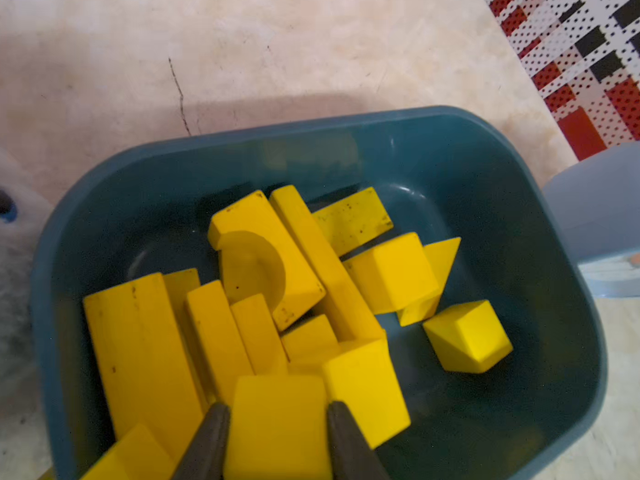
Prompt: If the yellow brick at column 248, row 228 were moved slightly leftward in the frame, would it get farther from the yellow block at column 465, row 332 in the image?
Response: yes

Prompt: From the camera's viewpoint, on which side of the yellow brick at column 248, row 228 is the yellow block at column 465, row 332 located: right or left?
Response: right

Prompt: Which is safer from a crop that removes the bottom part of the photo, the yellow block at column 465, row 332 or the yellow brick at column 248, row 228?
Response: the yellow brick

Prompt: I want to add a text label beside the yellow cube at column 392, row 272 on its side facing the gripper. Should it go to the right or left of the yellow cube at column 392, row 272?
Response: left

